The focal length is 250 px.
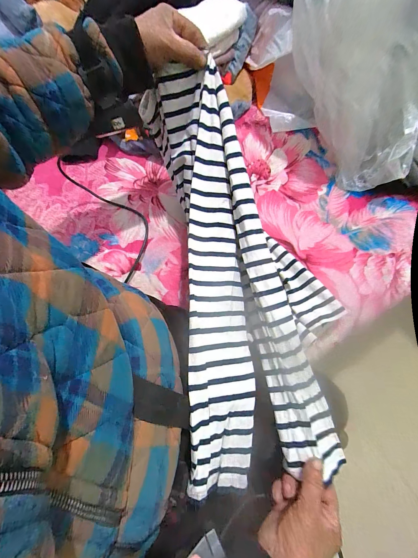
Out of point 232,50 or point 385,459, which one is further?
point 385,459

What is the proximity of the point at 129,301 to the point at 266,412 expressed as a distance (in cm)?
22.6

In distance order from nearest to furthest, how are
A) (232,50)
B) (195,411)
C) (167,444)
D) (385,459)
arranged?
(167,444) → (195,411) → (232,50) → (385,459)

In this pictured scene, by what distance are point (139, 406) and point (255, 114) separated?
65.4 centimetres

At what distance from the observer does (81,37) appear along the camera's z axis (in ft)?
1.035

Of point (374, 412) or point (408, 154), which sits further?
point (374, 412)

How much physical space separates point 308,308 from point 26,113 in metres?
0.454

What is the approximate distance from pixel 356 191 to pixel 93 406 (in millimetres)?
568

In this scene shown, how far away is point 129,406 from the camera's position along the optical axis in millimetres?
211

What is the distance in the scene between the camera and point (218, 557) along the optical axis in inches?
9.29

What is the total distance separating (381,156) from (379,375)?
699 millimetres

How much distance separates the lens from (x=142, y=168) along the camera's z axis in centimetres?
56.4

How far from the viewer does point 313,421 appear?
1.036 ft

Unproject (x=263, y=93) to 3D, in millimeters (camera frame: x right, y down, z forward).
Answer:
(128, -436, 588)

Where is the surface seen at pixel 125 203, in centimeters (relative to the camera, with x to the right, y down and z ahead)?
(-17.5, -15.8, 52.5)

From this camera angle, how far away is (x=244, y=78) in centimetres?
58.9

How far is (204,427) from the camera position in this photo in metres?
0.297

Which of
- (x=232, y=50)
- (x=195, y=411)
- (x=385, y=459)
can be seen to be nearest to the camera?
(x=195, y=411)

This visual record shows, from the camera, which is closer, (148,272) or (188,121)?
(188,121)

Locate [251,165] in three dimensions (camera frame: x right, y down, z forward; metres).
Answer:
(0.091, -0.243, 0.539)

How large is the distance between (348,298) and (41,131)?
51.2 centimetres

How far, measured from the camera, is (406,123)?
40.6 centimetres

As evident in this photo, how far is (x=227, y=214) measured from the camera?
0.367 meters
